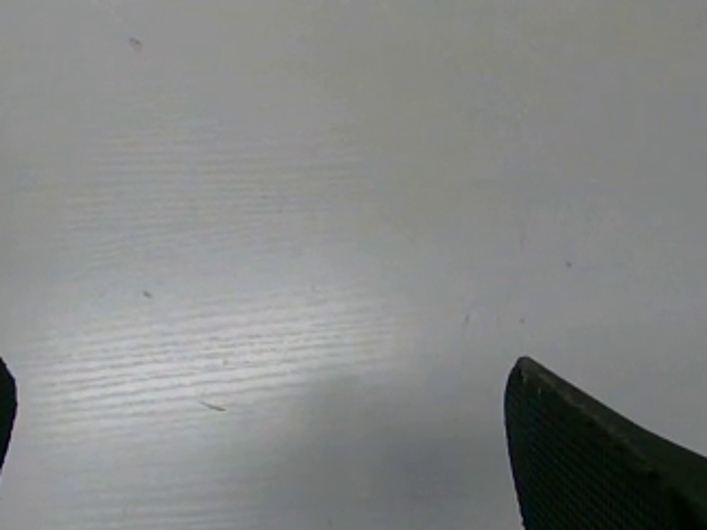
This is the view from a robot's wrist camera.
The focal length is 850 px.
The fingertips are 8.7 in off the table.
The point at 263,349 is 0.0 in above the table.
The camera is 14.6 in above the table.
